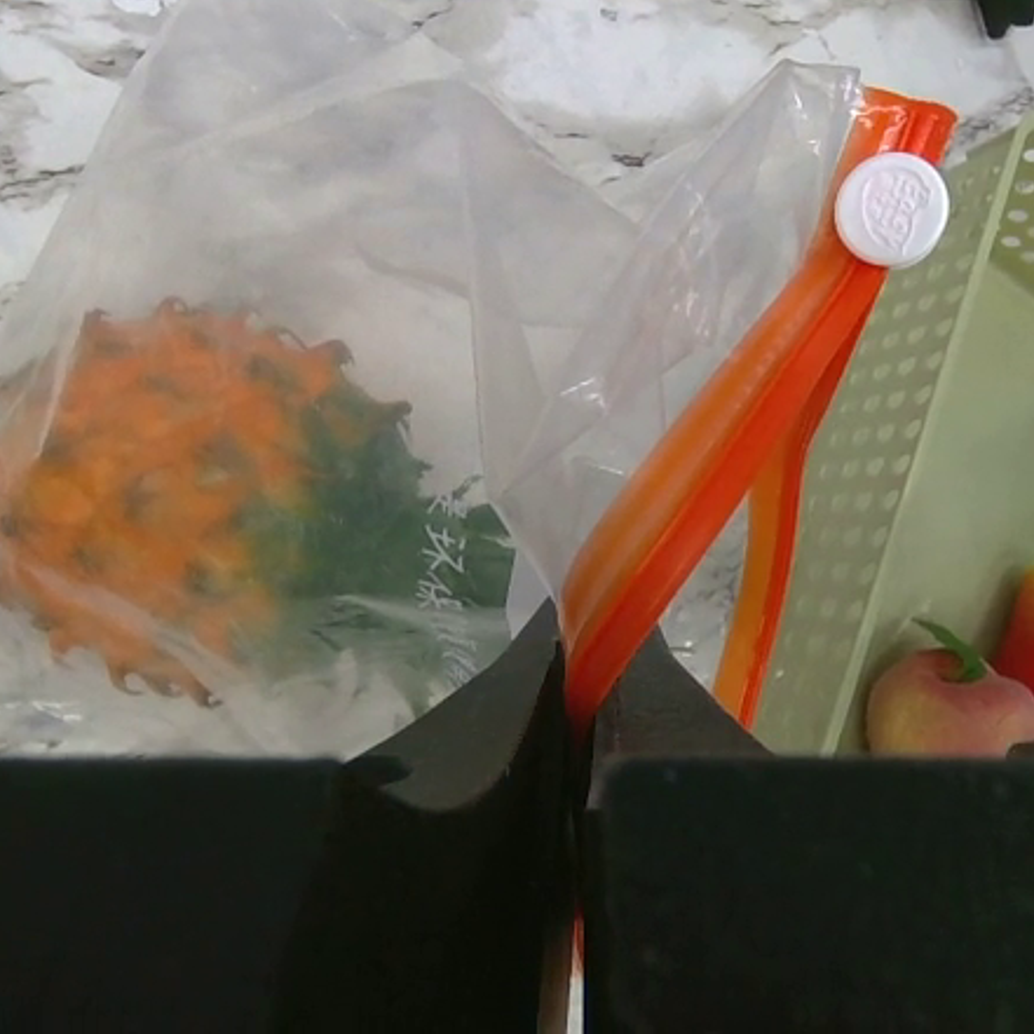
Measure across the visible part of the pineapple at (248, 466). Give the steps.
Real span ≈ 12.3 cm
Edges: (202, 699), (276, 329)
Span in the image = √((276 − 202)² + (699 − 329)²) = 377 px
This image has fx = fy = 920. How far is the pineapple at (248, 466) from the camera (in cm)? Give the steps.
Distance = focal length × real span / span in the image = 920 × 12.3 / 377 = 30.0 cm
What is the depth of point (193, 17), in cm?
30.6
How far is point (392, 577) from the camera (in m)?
0.312
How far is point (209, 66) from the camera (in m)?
0.308
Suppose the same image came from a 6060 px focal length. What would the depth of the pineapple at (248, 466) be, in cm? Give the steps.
Distance = focal length × real span / span in the image = 6060 × 12.3 / 377 = 197.7 cm
